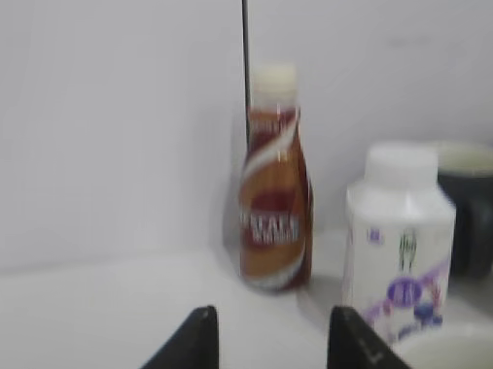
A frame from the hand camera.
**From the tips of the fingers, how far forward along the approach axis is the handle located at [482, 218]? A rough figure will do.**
8 inches

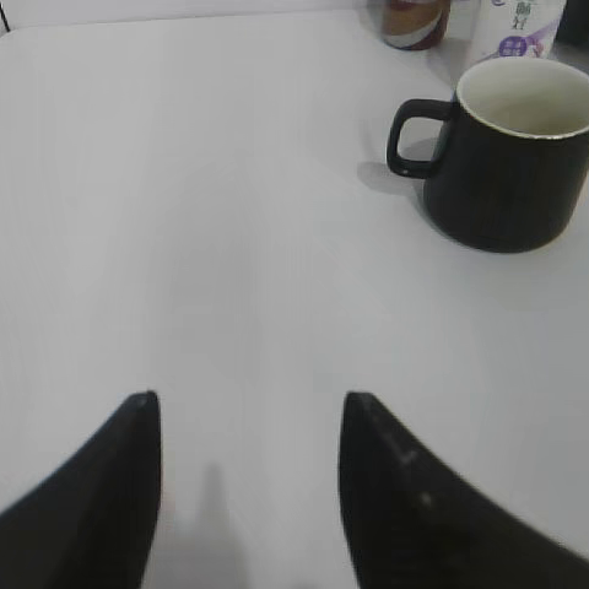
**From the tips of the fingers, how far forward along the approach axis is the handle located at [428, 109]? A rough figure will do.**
11 inches

